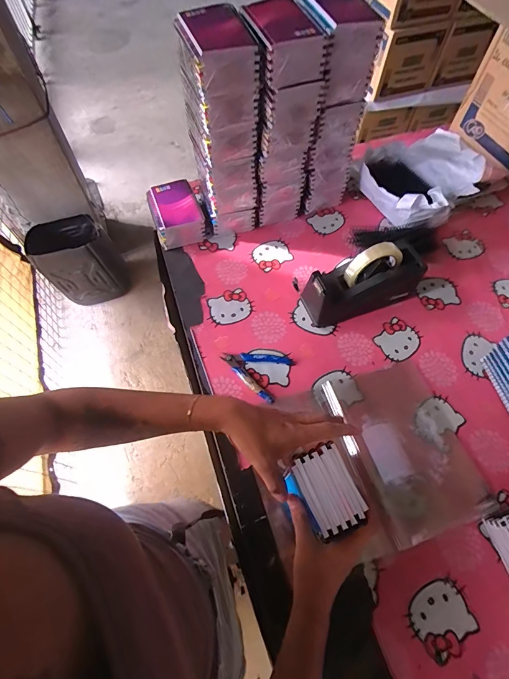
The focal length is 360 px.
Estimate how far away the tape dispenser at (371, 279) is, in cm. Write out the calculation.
Edge pixels: (303, 307), (421, 258)
True size ≈ 22.8 cm
Size in the image = √((421 - 303)² + (307 - 258)²) = 128 px
Distance from the camera = focal length × true size / size in the image = 360 × 22.8 / 128 = 64.1 cm
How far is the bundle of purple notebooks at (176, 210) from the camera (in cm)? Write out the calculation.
Edge pixels: (167, 183), (186, 246)
True size ≈ 14.0 cm
Size in the image = √((186 - 167)² + (246 - 183)²) = 66 px
Distance from the camera = focal length × true size / size in the image = 360 × 14.0 / 66 = 76.4 cm
